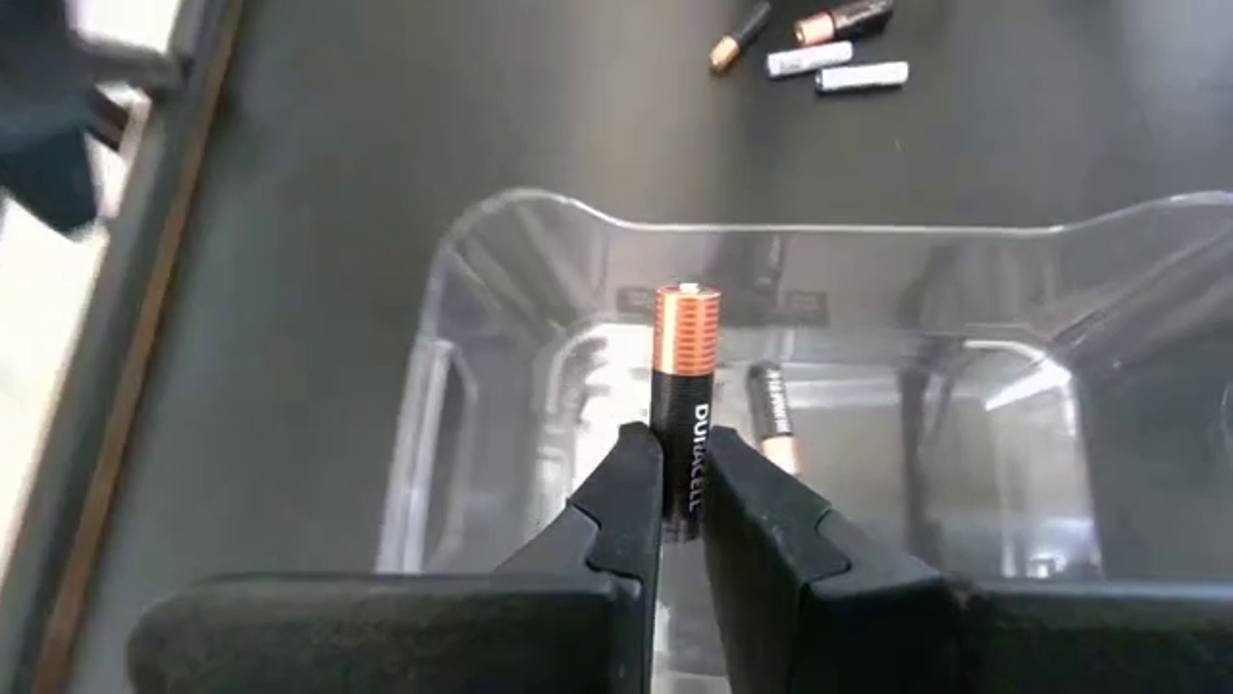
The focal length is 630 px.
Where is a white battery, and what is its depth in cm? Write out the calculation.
Position in the image: (798, 60)
Opposite edges: (768, 67), (851, 52)
Size in pixels = sqrt((851 - 768)**2 + (67 - 52)**2) = 84 px
Real size ~ 4.4 cm
Distance = focal length * real size / size in pixels = 630 * 4.4 / 84 = 33.0 cm
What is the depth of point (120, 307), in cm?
32.8
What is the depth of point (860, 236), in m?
0.304
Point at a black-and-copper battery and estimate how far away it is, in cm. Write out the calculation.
Position in the image: (686, 301)
Opposite edges: (676, 541), (688, 285)
Size in pixels = sqrt((688 - 676)**2 + (541 - 285)**2) = 256 px
Real size ~ 4.2 cm
Distance = focal length * real size / size in pixels = 630 * 4.2 / 256 = 10.3 cm
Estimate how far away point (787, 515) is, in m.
0.072
